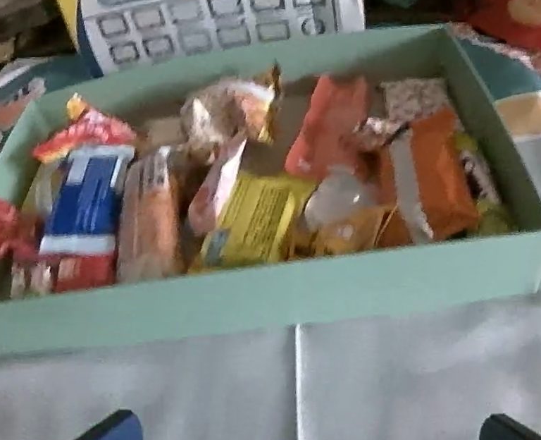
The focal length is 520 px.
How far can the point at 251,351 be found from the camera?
0.986 feet

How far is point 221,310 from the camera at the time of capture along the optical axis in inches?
11.51

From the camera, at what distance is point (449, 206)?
0.969 ft

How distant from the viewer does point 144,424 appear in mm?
281

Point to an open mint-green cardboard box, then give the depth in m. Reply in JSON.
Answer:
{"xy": [246, 306], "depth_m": 0.291}

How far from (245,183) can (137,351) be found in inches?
5.29

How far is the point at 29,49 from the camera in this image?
2.219 feet

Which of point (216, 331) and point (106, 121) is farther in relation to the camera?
point (106, 121)

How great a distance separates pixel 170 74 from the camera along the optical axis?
0.449m

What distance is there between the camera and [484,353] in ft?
0.888

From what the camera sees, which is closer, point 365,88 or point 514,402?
point 514,402

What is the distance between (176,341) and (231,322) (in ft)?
0.131

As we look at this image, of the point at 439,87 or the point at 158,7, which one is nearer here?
the point at 439,87

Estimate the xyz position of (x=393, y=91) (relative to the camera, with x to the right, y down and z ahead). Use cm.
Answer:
(10.1, -11.0, 42.6)

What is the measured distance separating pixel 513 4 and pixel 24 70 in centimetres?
60.3

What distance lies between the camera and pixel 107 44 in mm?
543

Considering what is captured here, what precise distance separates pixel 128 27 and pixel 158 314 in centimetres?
36.0

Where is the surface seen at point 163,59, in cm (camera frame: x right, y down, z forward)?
(-11.9, -17.8, 55.5)
